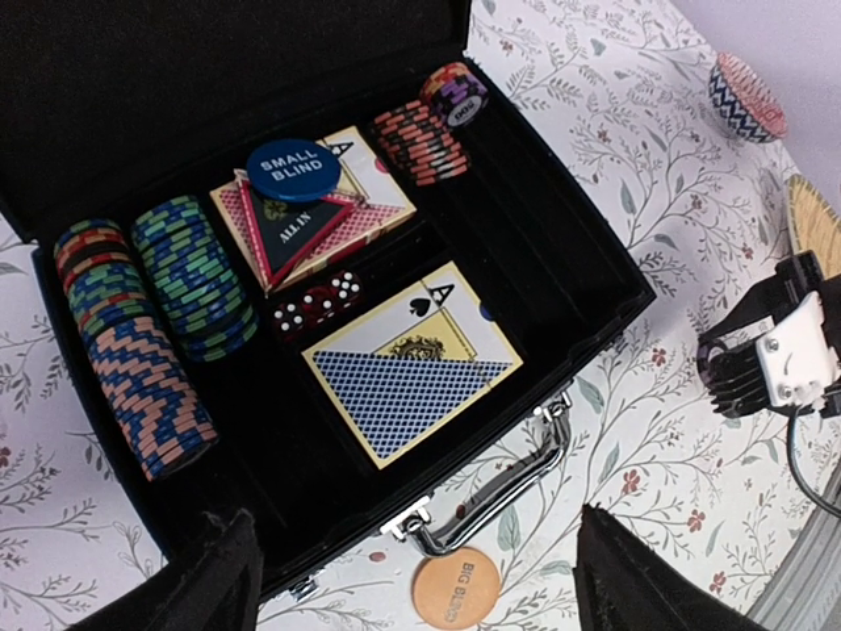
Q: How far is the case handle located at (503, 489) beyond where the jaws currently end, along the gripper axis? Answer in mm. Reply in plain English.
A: Approx. 96 mm.
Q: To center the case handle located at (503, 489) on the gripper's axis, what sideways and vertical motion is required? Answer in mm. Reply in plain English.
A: It's 45 mm to the right and 93 mm down in the gripper's frame.
